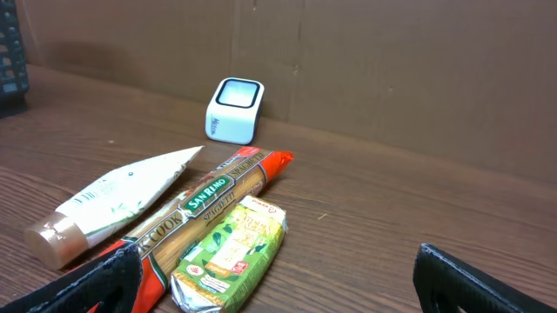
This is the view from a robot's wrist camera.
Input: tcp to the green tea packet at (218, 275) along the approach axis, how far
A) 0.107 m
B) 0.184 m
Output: A
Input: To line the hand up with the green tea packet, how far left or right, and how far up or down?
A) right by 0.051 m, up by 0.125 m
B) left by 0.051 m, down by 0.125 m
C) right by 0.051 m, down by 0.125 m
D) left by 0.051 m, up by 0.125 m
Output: B
